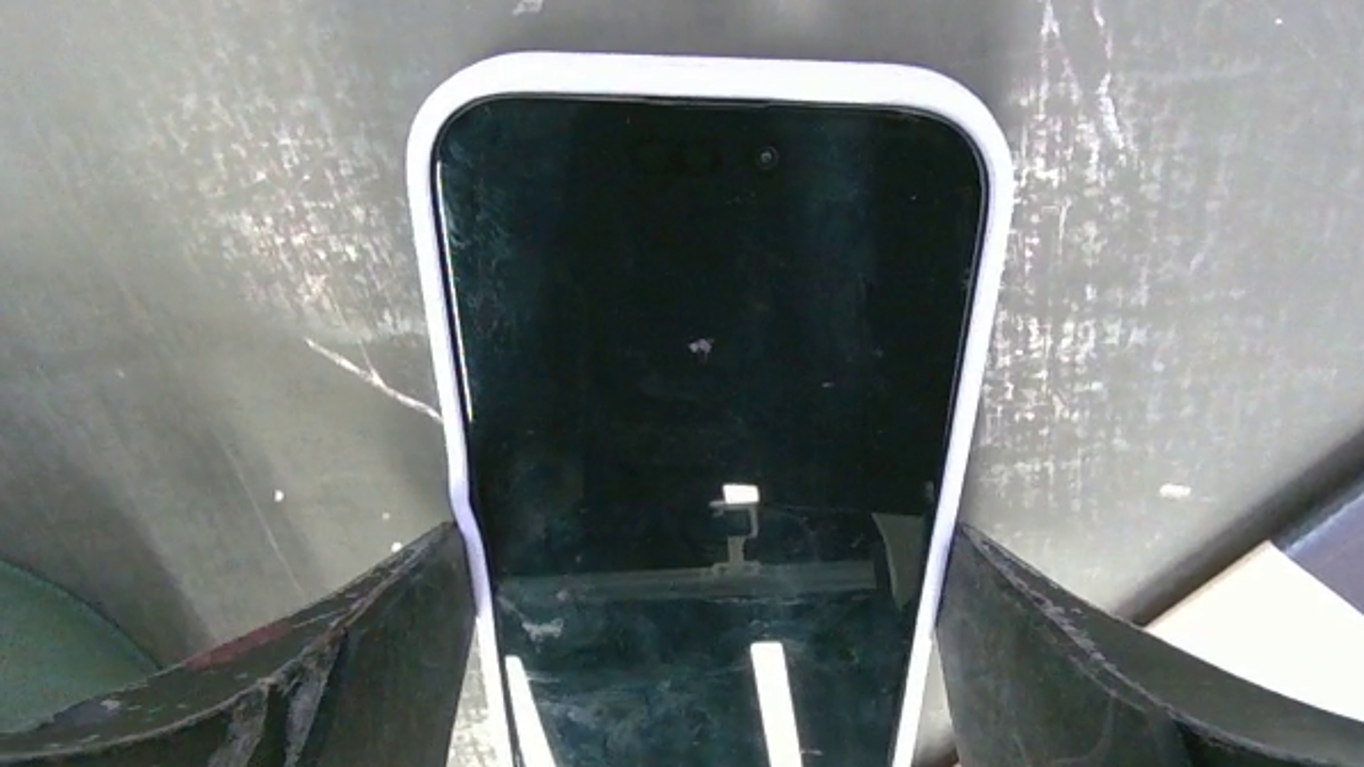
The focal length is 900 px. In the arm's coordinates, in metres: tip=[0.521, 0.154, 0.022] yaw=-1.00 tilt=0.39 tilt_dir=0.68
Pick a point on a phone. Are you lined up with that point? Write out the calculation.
Phone: pixel (710, 454)
Where the gripper would land: (709, 536)
Offset right in the picture: about 0.000 m
Offset up in the picture: about 0.021 m
Picture right, in the arm's axes = (cos(yaw), sin(yaw)) = (cos(-1.00), sin(-1.00)) = (0.540, -0.841)
Picture up, in the arm's axes = (-sin(yaw), cos(yaw)) = (0.841, 0.540)
Move = offset right * picture right + offset up * picture up = 0.000 * (0.540, -0.841) + 0.021 * (0.841, 0.540) = (0.018, 0.011) m
Target = tip + move = (0.521, 0.154) + (0.018, 0.011) = (0.539, 0.165) m
Distance to move = sqrt(0.018^2 + 0.011^2) = 0.021 m
Lined up (within 0.02 m)? 0.021 >= 0.02, so no
